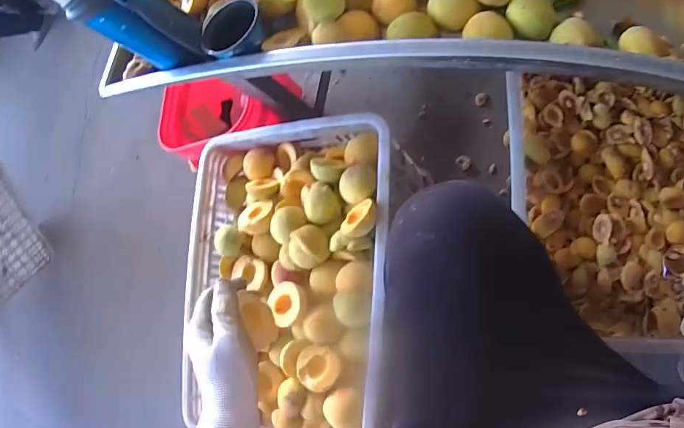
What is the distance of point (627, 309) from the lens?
50.4cm

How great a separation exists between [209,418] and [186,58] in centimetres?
48.8

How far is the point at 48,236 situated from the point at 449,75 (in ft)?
4.823

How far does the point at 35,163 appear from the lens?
1701 mm

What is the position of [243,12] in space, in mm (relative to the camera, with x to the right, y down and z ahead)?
(-138, -292, 589)

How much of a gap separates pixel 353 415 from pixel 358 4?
566mm

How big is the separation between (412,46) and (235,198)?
45.7 centimetres

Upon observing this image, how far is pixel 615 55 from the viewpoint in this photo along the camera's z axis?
36.1cm

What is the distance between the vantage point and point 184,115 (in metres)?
0.926

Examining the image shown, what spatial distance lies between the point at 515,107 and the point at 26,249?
1.549 meters

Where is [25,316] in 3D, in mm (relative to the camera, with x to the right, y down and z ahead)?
(-1144, 318, 1300)

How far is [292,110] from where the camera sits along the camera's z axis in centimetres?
84.2

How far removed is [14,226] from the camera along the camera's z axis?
1.225 metres

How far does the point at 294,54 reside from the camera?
515 millimetres

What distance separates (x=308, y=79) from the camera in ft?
2.959

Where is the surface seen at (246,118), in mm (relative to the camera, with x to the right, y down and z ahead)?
(-173, -178, 803)

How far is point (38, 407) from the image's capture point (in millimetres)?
1296
